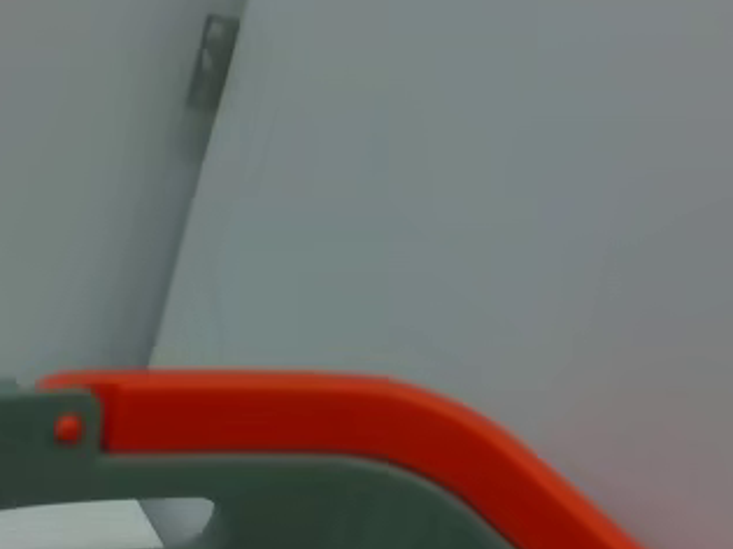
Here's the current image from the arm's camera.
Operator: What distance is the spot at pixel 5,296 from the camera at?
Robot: 24.1 in
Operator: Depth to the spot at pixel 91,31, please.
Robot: 22.4 in
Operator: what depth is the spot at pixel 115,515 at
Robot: 24.5 in
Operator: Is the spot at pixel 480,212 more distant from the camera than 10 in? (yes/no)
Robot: yes
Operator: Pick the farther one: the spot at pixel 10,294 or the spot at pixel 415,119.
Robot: the spot at pixel 10,294
